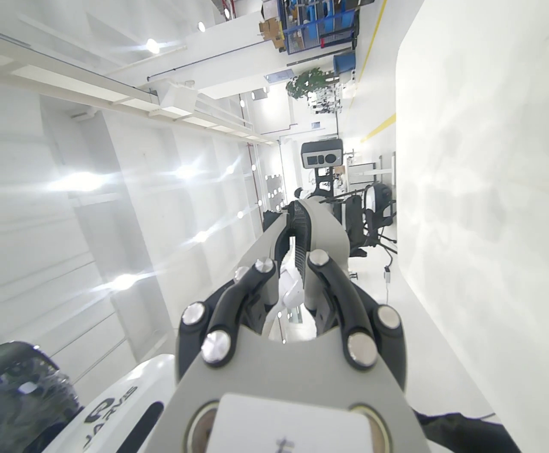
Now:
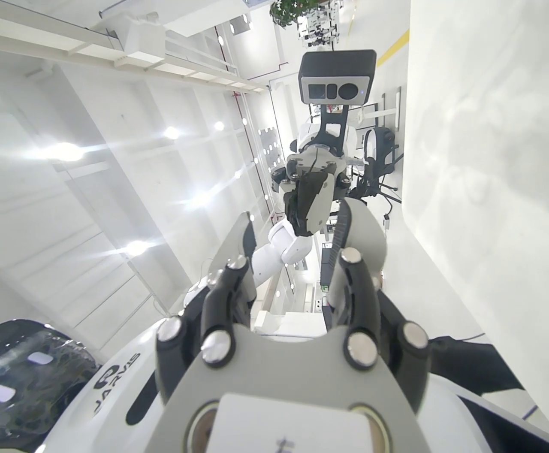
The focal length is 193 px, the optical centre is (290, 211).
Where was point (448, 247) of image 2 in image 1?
[440, 298]
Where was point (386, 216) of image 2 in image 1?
[386, 268]
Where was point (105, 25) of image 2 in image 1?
[149, 86]
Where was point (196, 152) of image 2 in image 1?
[204, 190]
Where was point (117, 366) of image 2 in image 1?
[112, 399]
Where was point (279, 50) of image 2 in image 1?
[291, 114]
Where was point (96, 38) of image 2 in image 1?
[139, 94]
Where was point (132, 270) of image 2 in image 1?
[113, 306]
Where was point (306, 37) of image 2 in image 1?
[314, 106]
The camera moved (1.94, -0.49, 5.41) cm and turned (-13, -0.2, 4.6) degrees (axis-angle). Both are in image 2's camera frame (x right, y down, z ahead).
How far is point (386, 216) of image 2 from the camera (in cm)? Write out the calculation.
Same point in image 1: (386, 268)
Lens distortion: small
Corrected for the turn = (386, 268) rotated by (13, 0.2, -4.6) degrees = (386, 215)
Parallax in y = 215 - 216 = -1 px, too small to triangulate
Depth ~ 345.3 cm
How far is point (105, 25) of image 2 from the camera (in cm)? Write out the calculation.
Same point in image 1: (149, 86)
Lens distortion: small
Corrected for the turn = (149, 86) rotated by (13, 0.2, -4.6) degrees = (109, 28)
Parallax in x = 109 - 105 = 4 px, too small to triangulate
Depth ~ 350.9 cm
